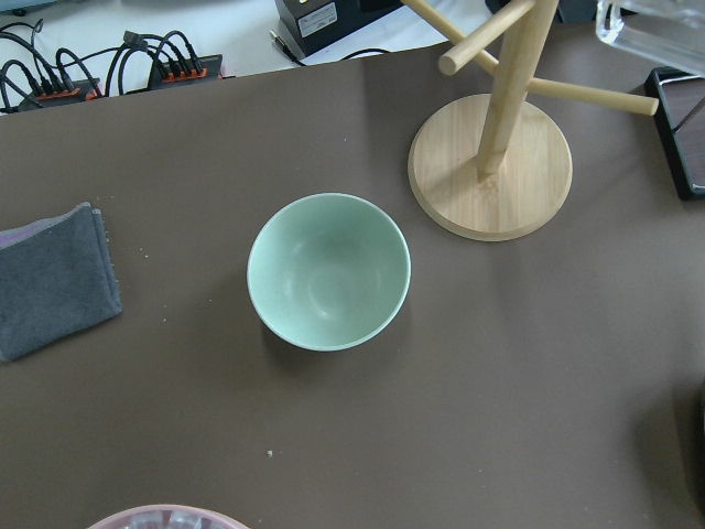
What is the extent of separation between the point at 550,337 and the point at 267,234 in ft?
0.84

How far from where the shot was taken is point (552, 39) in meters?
0.52

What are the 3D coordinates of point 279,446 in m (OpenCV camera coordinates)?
(-0.063, 0.156, 0.432)

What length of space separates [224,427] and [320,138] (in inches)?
11.36

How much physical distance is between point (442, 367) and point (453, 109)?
0.808 feet

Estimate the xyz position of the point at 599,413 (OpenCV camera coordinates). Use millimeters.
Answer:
(200, 122, 413)

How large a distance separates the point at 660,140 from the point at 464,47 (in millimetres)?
337

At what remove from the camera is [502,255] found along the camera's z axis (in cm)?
46.0

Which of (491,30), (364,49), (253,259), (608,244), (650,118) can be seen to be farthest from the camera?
(364,49)

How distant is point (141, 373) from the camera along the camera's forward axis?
1.520 feet

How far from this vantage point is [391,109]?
0.52 metres

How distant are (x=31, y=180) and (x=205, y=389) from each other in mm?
301

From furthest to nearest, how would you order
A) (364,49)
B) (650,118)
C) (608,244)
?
1. (364,49)
2. (650,118)
3. (608,244)

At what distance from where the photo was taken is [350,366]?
44.6 centimetres

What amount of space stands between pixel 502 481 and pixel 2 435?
0.44 meters

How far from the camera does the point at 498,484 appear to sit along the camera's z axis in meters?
0.41

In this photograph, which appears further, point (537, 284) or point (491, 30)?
point (537, 284)

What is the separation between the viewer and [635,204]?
0.46 meters

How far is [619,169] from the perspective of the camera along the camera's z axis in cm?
47.3

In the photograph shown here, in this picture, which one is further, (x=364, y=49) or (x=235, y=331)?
(x=364, y=49)

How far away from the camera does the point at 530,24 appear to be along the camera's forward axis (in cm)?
29.5

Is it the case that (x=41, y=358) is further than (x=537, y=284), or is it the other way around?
(x=41, y=358)

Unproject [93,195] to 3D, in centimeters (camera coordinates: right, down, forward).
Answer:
(-26.8, -6.9, 52.3)
